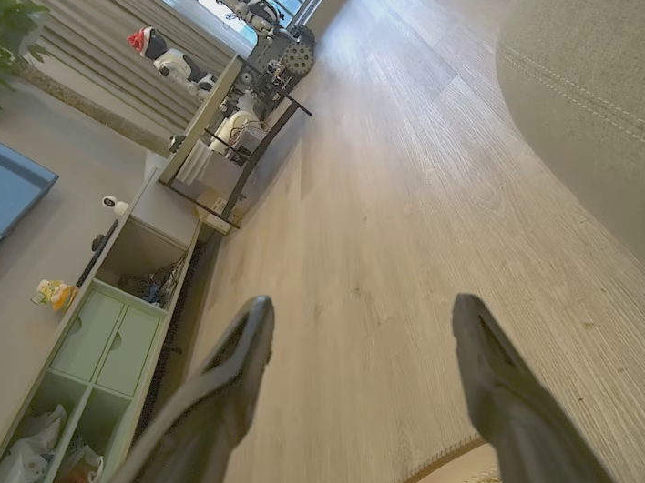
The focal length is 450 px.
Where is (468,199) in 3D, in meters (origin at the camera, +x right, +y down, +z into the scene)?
(0.296, -0.084, 0.892)

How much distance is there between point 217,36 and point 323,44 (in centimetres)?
88.8

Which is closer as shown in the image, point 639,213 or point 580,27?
point 639,213

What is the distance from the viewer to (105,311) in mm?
1801

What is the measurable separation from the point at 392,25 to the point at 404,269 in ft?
4.72

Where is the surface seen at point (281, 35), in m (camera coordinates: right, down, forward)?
(-0.273, -1.404, 3.091)

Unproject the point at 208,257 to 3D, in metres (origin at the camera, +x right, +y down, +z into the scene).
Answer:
(-0.654, 0.097, 2.673)

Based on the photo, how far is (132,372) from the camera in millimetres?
1718

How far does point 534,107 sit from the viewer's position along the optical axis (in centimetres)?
41.1

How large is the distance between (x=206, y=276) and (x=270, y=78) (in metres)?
1.68

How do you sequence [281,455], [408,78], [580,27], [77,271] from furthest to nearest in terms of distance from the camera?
[77,271]
[408,78]
[281,455]
[580,27]

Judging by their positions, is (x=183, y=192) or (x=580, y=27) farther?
(x=183, y=192)

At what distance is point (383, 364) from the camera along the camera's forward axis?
874mm

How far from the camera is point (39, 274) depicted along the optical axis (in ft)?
7.09

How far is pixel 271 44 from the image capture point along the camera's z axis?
10.160 feet

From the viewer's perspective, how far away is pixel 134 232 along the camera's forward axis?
2.26 m

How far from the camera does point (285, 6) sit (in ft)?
11.81

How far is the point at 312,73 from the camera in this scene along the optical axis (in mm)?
2892

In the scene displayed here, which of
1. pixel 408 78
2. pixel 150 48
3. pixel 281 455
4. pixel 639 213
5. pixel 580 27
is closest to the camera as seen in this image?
pixel 639 213

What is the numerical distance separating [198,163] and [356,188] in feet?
4.39

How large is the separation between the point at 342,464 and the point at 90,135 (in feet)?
9.54

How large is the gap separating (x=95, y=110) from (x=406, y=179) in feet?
8.29

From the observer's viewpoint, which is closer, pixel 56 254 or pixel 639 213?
pixel 639 213
